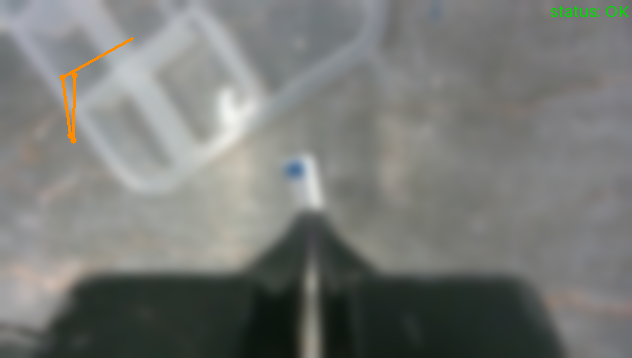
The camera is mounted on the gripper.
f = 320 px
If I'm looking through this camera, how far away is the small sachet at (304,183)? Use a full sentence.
The camera depth at the small sachet at (304,183) is 0.18 m.

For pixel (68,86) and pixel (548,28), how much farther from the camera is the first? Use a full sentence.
Subtracting the depth of pixel (548,28) from that of pixel (68,86) gives 0.03 m.

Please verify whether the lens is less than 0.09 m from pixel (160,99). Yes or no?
No

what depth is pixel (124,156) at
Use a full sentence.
Pixel (124,156) lies at roughly 0.19 m from the camera.

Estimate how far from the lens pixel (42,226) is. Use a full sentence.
Along the camera's viewing axis, pixel (42,226) is 0.21 m out.

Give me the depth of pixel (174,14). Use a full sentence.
The picture puts pixel (174,14) at a depth of 0.17 m.

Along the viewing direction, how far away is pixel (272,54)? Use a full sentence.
From the viewpoint of this photo, pixel (272,54) is 0.17 m away.

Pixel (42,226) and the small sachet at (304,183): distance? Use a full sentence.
Between pixel (42,226) and the small sachet at (304,183), the distance is 0.18 m.

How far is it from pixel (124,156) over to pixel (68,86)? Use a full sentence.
Pixel (124,156) and pixel (68,86) are 0.05 m apart.

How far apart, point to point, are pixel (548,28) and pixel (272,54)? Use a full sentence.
Measured in 3D, the distance from pixel (548,28) to pixel (272,54) is 0.13 m.

